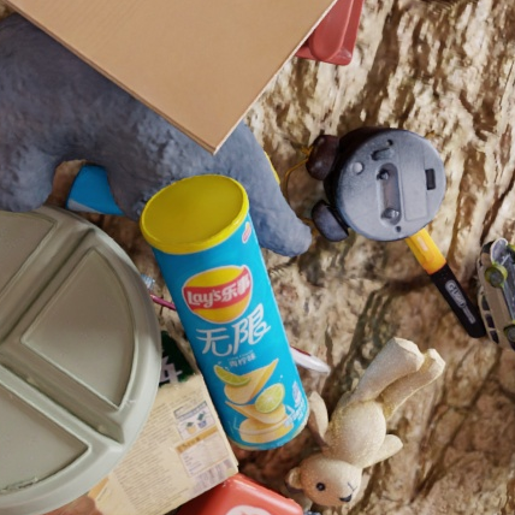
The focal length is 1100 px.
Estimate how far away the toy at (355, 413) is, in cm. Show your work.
Edges: (404, 338), (314, 505)
Actual span ≈ 14.8 cm
Apparent span = √((404 - 314)² + (505 - 338)²) = 190 px
Depth = focal length · actual span / apparent span = 1100 · 14.8 / 190 = 85.7 cm
